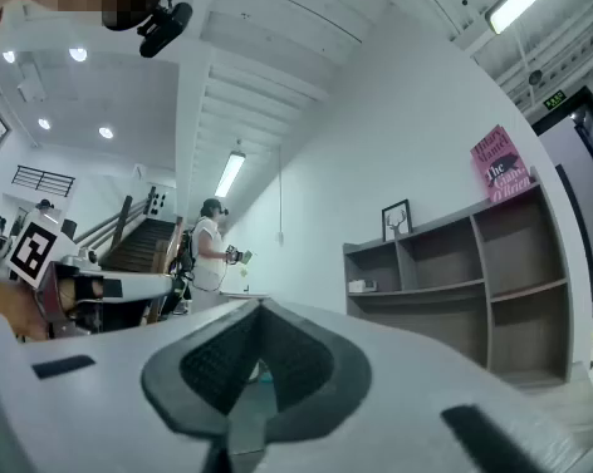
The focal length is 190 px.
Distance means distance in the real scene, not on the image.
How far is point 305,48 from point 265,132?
3.752 ft

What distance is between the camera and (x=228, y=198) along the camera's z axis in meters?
3.604

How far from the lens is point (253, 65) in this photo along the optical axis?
45.54 inches

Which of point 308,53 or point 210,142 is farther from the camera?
point 210,142

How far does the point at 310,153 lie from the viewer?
1.698m

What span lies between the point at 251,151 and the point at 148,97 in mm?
1693

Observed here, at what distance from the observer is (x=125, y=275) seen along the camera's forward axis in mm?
152

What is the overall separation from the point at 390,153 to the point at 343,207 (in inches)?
17.83

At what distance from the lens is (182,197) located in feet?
10.555

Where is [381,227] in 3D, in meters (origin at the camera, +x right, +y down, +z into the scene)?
(0.459, -0.039, 1.014)

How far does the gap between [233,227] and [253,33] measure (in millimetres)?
3286

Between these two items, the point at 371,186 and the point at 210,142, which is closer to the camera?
the point at 371,186

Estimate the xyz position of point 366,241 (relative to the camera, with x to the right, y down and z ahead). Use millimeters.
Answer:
(401, 34, 1095)

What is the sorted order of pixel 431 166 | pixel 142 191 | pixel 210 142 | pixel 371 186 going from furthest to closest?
pixel 142 191 → pixel 210 142 → pixel 371 186 → pixel 431 166

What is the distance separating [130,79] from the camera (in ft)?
4.276

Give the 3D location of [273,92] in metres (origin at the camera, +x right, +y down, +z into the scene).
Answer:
(-0.193, -1.507, 1.634)

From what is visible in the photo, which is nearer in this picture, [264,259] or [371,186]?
[371,186]

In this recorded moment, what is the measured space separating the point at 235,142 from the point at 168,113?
3.737 ft

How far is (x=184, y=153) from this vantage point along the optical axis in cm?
207.4

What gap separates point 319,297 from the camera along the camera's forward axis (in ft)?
4.508

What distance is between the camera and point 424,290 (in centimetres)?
65.7

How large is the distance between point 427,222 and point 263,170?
2.439 m

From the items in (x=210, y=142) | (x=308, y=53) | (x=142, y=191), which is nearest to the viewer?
(x=308, y=53)
